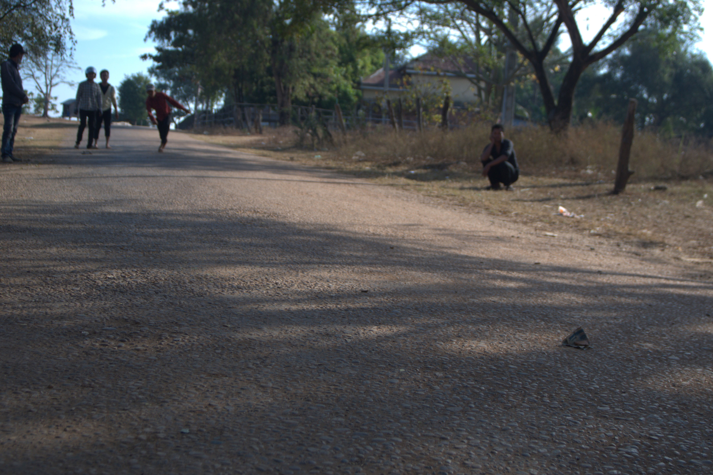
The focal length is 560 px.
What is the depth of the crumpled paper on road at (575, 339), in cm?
290.6
